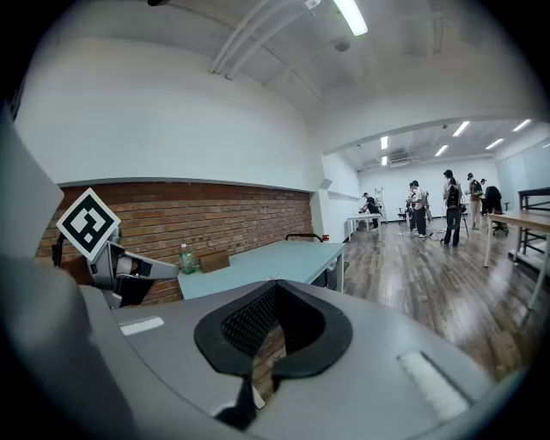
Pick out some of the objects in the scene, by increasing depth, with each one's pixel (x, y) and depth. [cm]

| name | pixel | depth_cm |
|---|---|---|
| green plastic bottle | [187, 263] | 72.0 |
| brown cardboard box | [209, 263] | 76.8 |
| white table | [291, 260] | 85.8 |
| white table | [351, 221] | 418.2 |

